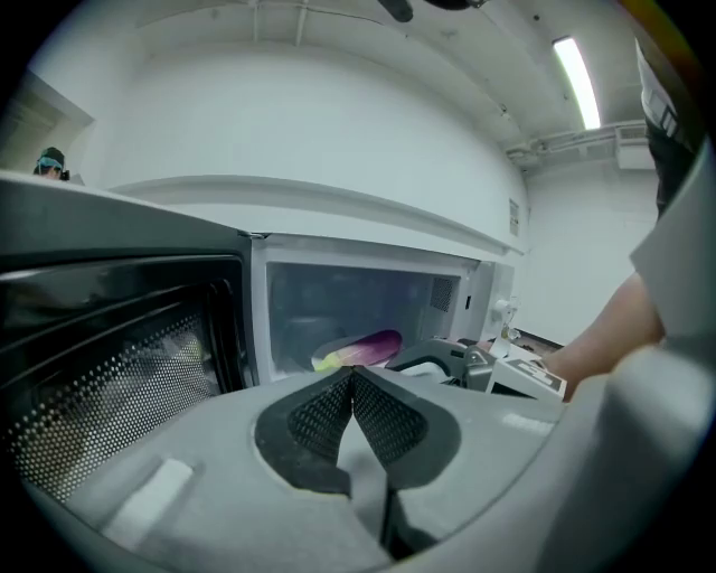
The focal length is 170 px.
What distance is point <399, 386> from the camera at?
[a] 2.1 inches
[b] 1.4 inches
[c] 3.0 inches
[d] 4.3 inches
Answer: [c]
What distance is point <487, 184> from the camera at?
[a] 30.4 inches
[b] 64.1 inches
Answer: [b]
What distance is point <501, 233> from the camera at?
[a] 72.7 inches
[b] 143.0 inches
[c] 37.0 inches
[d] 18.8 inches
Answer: [a]
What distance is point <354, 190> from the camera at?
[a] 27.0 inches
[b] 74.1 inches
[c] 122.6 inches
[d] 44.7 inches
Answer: [d]
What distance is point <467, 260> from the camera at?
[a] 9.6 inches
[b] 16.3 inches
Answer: [a]
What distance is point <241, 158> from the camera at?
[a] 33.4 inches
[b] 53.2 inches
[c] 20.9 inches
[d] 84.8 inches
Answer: [a]
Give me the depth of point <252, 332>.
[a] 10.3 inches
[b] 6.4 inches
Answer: [b]
